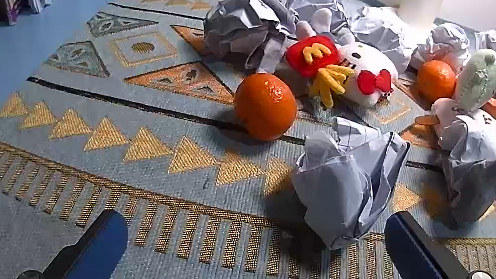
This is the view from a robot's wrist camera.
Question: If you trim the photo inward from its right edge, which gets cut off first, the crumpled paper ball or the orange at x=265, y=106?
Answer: The crumpled paper ball

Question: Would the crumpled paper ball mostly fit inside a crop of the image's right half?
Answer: Yes

